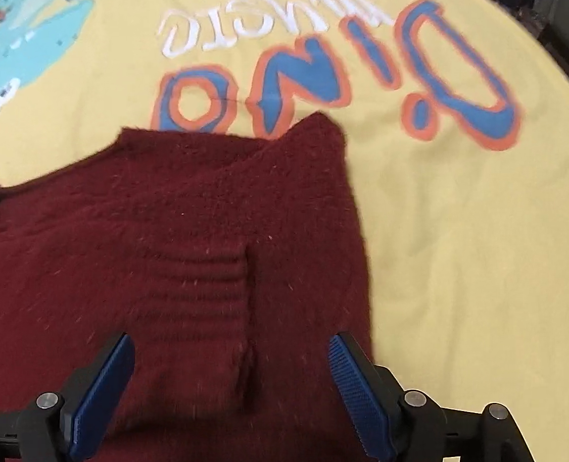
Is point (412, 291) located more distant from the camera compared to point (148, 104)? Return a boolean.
False
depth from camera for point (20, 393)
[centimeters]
Roughly 15.5cm.
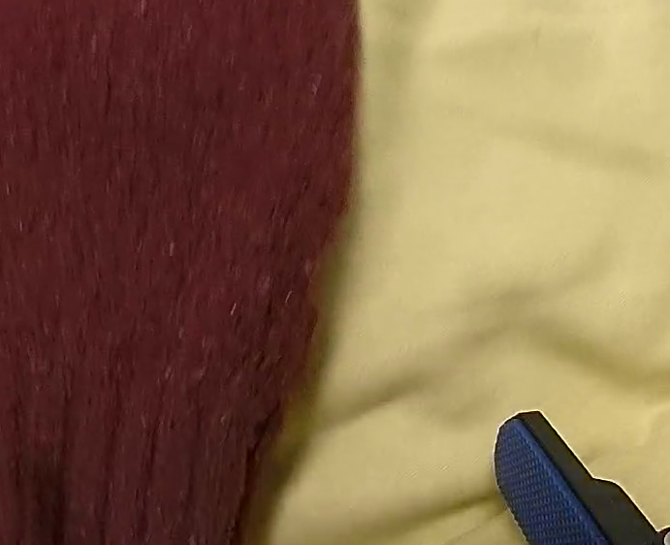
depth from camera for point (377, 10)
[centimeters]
Roughly 14.5cm.
